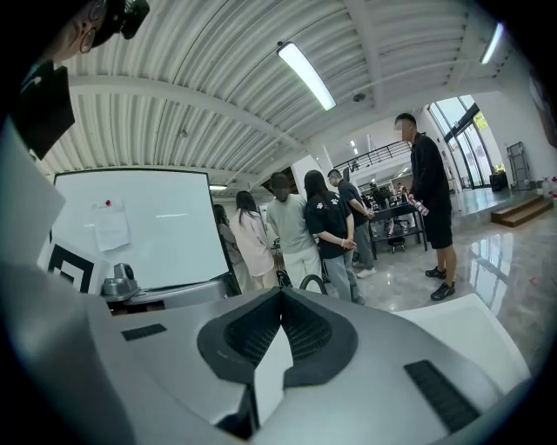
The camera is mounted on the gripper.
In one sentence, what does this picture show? It shows a group of people standing in a large, bright room beside a whiteboard, seen through a fisheye camera mounted on a grey device.
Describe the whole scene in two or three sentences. A wide fisheye view shows a bright indoor space with a white ribbed ceiling, strip lights and a shiny floor. Several people stand in a group near the middle, while a person in dark clothes and shorts stands apart on the right. A whiteboard is on the left, and the grey and black body of a device fills the foreground.
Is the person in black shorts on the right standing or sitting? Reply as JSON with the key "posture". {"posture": "standing"}
Which is closest to the camera between point (236, 169) and point (318, 213)? point (318, 213)
